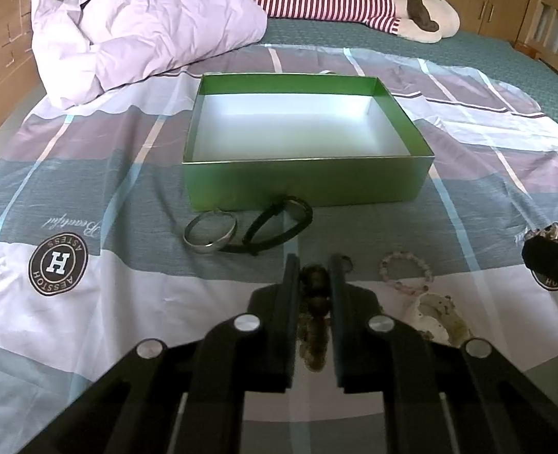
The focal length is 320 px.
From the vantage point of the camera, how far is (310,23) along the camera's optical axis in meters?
0.86

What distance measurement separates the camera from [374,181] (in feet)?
1.10

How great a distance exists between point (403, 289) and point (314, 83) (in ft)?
1.07

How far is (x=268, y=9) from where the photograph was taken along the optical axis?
2.753 feet

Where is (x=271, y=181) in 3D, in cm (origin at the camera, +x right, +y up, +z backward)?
(-0.8, 4.6, -32.0)

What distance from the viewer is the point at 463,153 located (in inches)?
16.41

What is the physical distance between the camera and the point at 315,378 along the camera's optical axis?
0.24m

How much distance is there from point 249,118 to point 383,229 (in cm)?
26.6

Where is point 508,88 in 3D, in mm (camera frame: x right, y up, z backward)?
(640, 369, -648)

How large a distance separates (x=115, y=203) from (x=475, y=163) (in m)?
0.49

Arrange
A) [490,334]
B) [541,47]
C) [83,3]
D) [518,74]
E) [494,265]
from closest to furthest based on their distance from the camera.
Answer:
[490,334]
[494,265]
[83,3]
[518,74]
[541,47]

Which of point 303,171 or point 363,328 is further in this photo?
point 303,171

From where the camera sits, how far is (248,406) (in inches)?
8.84

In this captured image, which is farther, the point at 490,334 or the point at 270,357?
the point at 490,334

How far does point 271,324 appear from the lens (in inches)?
3.15

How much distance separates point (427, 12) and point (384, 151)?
78.3 cm

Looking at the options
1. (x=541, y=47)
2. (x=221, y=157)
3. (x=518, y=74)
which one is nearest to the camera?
(x=221, y=157)

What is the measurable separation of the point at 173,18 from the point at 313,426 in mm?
689

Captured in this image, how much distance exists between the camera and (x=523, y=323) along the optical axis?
261 mm

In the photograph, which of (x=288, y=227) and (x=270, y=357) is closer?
(x=270, y=357)

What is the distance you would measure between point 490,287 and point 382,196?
0.557ft

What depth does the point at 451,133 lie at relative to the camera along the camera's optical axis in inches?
19.02

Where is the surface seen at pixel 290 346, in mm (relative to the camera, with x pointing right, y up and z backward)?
(2, -29, -74)
